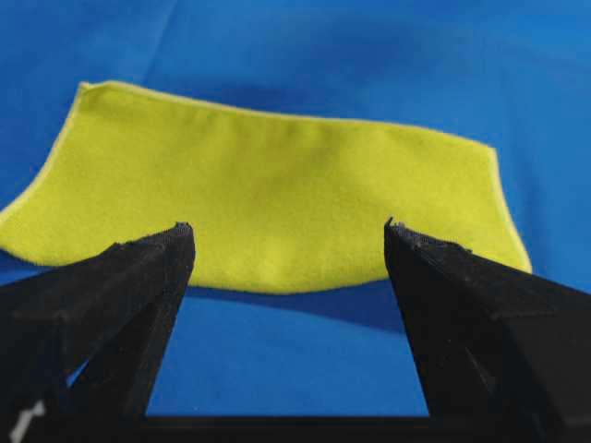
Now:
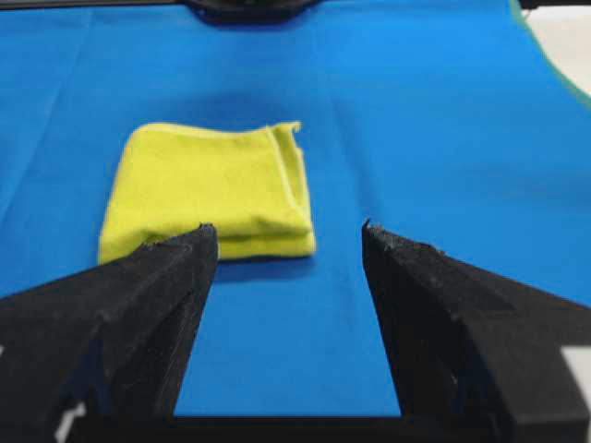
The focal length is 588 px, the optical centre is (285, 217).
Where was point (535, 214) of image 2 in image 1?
out of view
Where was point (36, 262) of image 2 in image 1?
hidden
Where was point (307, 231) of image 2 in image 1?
hidden
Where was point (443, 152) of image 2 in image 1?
out of view
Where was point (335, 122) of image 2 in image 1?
[508, 113]
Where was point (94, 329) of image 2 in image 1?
on the gripper
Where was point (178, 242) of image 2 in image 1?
on the gripper
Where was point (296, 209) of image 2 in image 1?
hidden
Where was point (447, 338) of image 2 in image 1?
on the gripper
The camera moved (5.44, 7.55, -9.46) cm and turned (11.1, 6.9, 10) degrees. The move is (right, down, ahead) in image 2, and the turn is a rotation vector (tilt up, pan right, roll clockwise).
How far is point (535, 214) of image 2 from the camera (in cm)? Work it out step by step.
In image 1: out of view, so can't triangulate
Estimated depth ≈ 44.8 cm
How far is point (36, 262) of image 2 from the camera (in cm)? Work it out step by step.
In image 1: hidden, so can't triangulate
Estimated depth ≈ 41.4 cm
